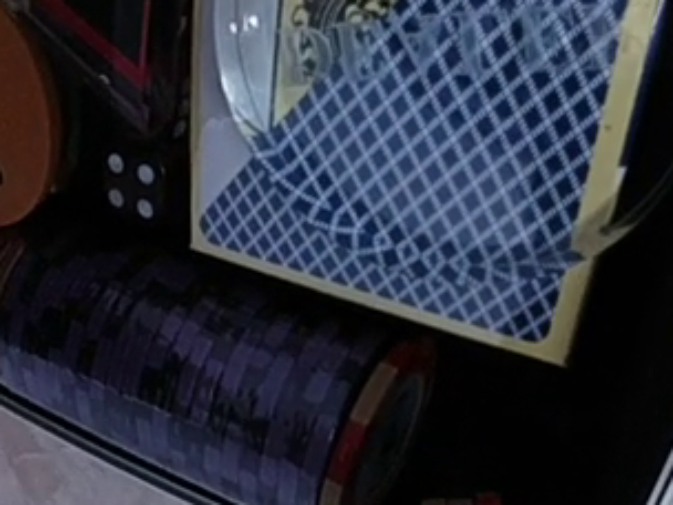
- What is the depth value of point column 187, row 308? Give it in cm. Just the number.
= 13
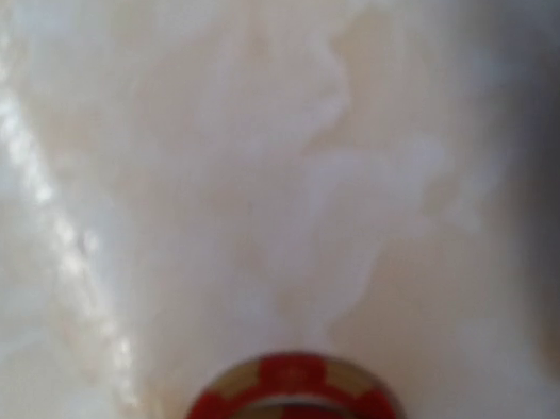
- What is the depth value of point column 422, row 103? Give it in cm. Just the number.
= 8
